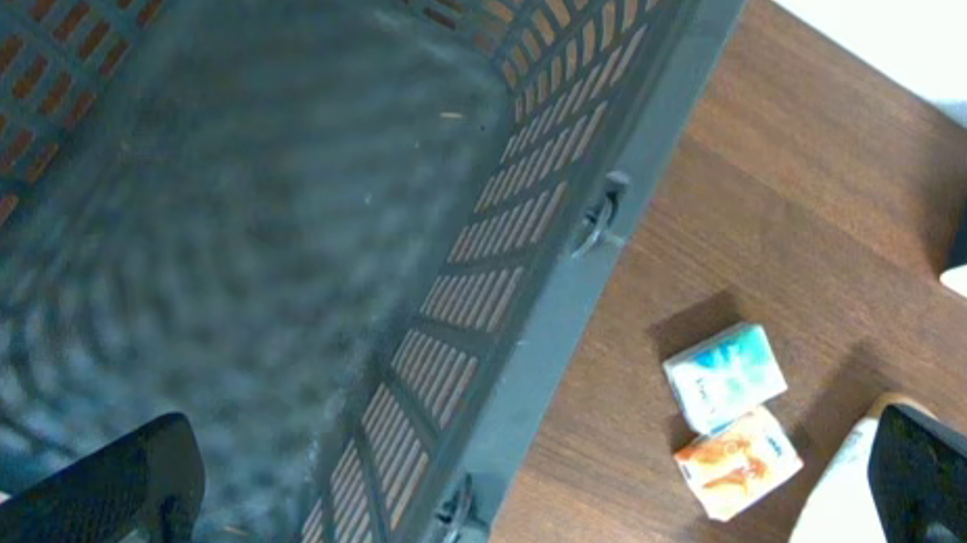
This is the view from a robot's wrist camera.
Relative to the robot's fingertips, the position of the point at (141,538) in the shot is lower.
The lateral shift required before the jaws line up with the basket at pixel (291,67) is 16.4 centimeters to the left.
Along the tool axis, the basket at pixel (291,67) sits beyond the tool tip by 36.6 centimeters.
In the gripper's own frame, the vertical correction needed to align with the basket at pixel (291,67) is 4.0 centimeters down.
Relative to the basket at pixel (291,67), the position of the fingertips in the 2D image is lower.
